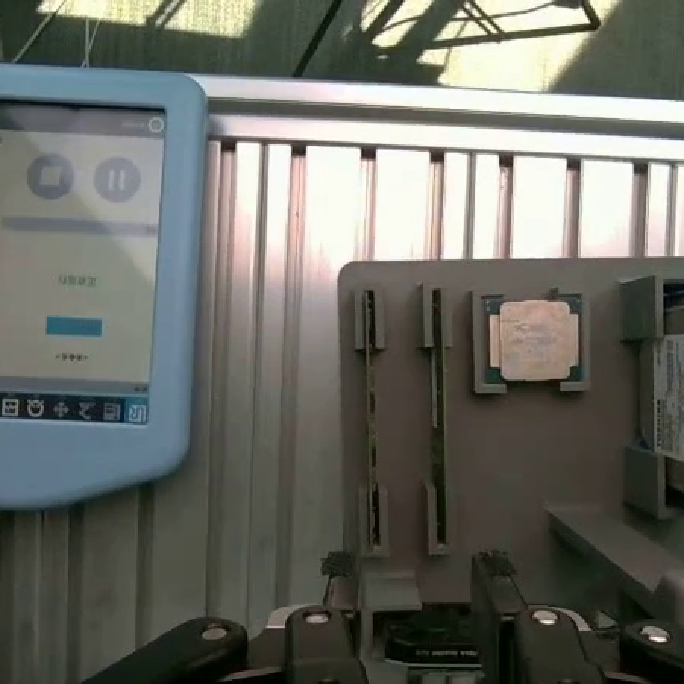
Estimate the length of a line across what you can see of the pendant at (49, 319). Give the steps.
Real size ≈ 22.2 cm
Opposite edges: (49, 67), (49, 505)
Apparent size = 505 - 67 = 438 px
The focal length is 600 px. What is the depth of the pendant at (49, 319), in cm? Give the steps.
Distance = focal length × real size / apparent size = 600 × 22.2 / 438 = 30.4 cm
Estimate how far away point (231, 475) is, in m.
0.335
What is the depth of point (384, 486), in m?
0.330
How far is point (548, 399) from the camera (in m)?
0.336
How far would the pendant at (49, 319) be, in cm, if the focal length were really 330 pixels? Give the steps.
Distance = focal length × real size / apparent size = 330 × 22.2 / 438 = 16.7 cm
